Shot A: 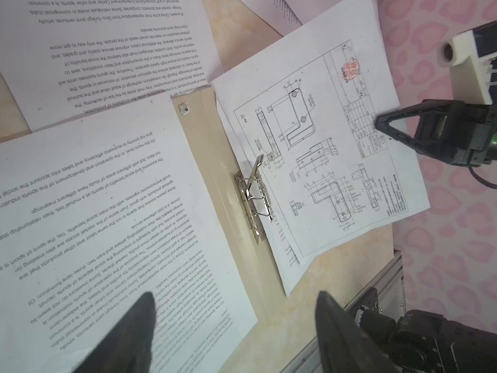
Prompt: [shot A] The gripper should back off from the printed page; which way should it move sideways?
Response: right

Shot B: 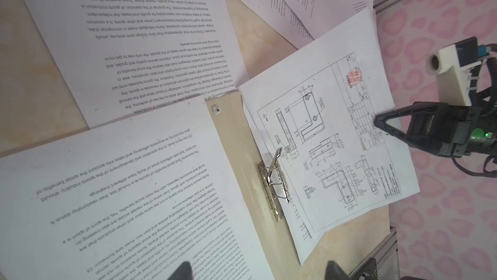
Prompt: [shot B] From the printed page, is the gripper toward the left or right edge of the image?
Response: right

